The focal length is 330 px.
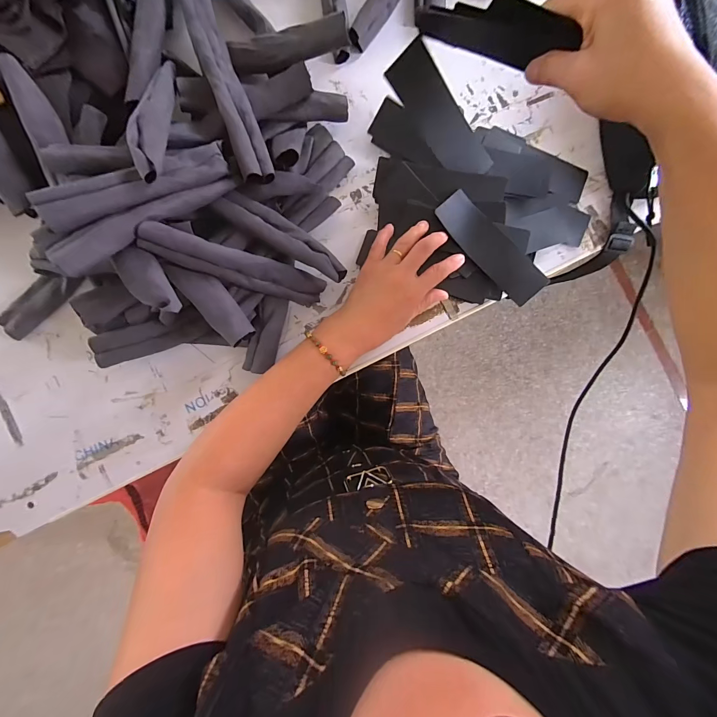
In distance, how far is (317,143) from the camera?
384 millimetres

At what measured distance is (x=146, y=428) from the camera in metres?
0.400

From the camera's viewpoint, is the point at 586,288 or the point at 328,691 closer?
the point at 328,691

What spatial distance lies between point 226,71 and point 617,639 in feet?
1.892

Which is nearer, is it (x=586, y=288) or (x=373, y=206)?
(x=373, y=206)

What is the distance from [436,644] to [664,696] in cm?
11.0

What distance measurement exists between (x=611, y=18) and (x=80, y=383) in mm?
601

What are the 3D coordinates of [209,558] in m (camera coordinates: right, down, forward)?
(-0.120, 0.161, 0.268)

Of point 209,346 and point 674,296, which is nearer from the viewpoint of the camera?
point 674,296

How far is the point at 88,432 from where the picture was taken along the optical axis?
0.410 m

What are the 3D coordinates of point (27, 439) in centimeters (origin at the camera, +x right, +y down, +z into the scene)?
(-40.2, 9.8, 40.4)

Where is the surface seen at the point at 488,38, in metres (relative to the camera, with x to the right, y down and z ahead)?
(0.117, -0.287, 0.298)

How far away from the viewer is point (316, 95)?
0.382m

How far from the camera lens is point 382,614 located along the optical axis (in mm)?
199

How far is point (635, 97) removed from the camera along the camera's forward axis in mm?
238

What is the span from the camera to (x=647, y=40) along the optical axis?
0.721 ft

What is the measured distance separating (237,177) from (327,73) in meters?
0.194

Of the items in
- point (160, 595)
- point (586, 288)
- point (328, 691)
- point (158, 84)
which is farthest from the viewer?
point (586, 288)

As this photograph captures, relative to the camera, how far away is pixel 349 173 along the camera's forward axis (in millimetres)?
414

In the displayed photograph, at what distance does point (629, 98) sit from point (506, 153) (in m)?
0.157

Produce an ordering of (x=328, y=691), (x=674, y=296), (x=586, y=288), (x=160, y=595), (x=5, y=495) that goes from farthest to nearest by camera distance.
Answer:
(x=586, y=288) → (x=5, y=495) → (x=674, y=296) → (x=160, y=595) → (x=328, y=691)

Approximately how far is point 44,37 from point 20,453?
0.463 m

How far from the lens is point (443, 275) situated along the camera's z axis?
371 millimetres
